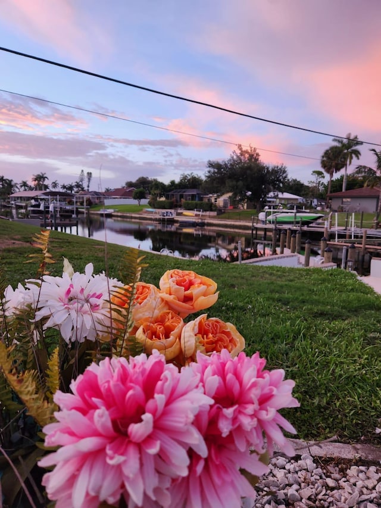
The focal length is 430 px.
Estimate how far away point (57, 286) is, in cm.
59.1
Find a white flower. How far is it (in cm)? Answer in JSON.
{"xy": [76, 304], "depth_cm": 58.6}
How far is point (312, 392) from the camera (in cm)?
81.9
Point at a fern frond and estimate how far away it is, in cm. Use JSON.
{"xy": [127, 300], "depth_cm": 57.7}
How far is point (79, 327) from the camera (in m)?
0.585
